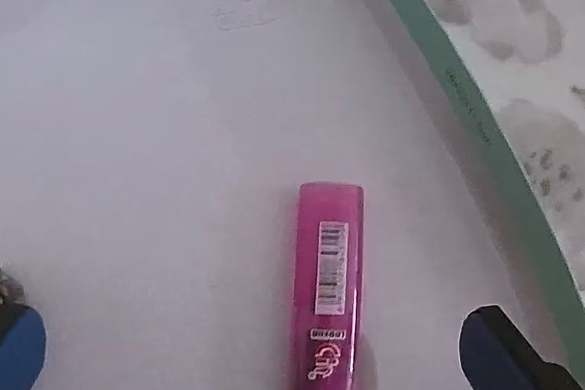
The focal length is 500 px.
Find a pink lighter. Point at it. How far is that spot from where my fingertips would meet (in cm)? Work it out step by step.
Where the fingertips would meet: at (252, 297), depth ≈ 12.9 cm
Pink lighter: at (327, 254), depth ≈ 13.9 cm
Forward = object depth − fingertip depth = 13.9 − 12.9 = 1.0 cm
Right of the fingertips ≈ 2.1 cm
Down from the fingertips ≈ -1.0 cm
Straight-line distance = √(forward² + right² + down²) = √(1.0² + 2.1² + (-1.0)²) = 2.5 cm
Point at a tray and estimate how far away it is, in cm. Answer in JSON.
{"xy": [109, 113], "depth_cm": 16.7}
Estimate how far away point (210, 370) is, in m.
0.14
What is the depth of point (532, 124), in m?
0.16
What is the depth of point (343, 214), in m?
0.14
